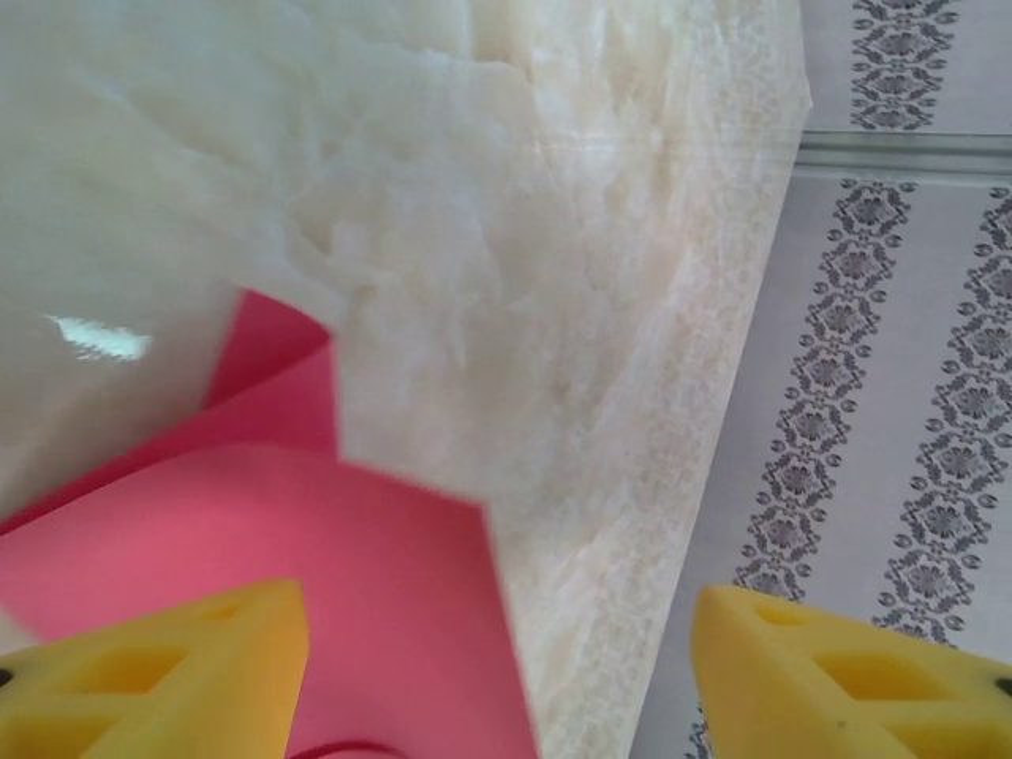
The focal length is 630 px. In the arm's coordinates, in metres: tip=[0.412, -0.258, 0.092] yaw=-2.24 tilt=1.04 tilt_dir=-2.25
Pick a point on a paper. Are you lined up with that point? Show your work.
Paper: at (206, 513)
Going straight down, the gripper lands at: (192, 467)
Gap right in the picture ≈ 0.000 m
Gap up in the picture ≈ -0.011 m
Picture right, in the arm's axes = (cos(yaw), sin(yaw)) = (cos(-2.24), sin(-2.24)) = (-0.620, -0.784)
Picture up, in the arm's axes = (-sin(yaw), cos(yaw)) = (0.784, -0.620)
Move = gap right × picture right + gap up × picture up = 0.000 × (-0.620, -0.784) + (-0.011) × (0.784, -0.620) = (-0.009, 0.007) m
New position = tip + move = (0.412, -0.258) + (-0.009, 0.007) = (0.403, -0.251) m
Distance to move = √((-0.009)² + 0.007²) = 0.011 m
Lined up (within 0.02 m)? 0.011 < 0.02, so yes
